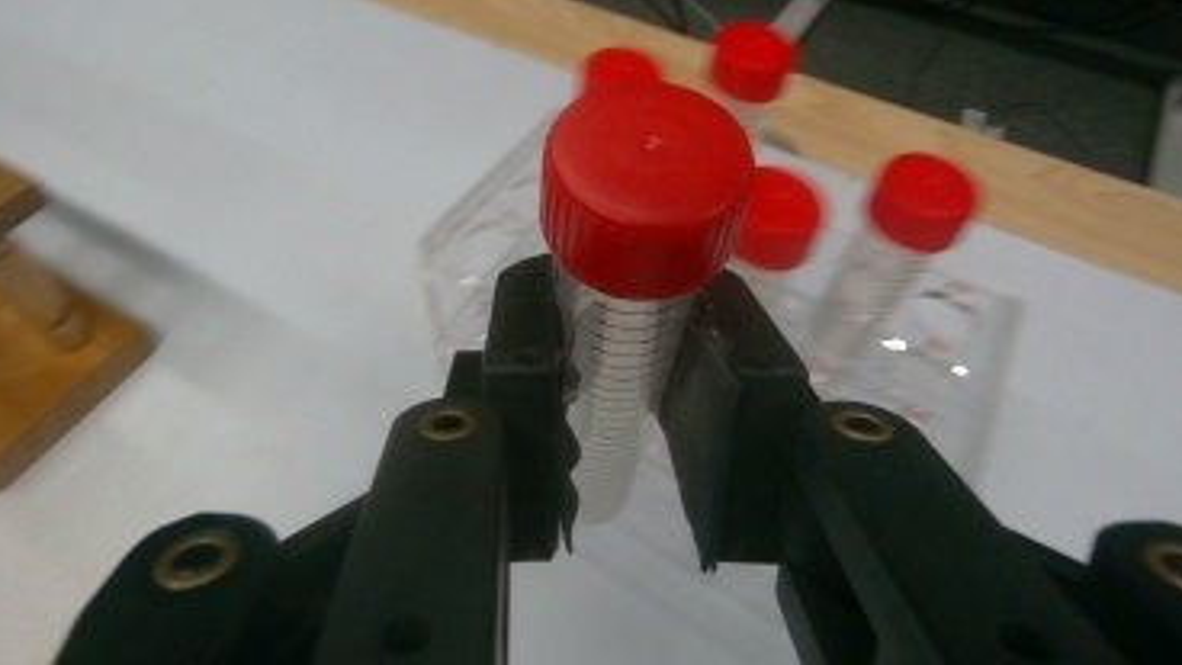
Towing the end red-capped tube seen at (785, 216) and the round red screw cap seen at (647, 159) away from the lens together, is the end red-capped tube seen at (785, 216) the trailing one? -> No
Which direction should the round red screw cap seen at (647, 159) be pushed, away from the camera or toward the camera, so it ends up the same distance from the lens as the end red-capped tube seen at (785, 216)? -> Away from the camera
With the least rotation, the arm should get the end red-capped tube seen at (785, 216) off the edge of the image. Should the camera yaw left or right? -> Left
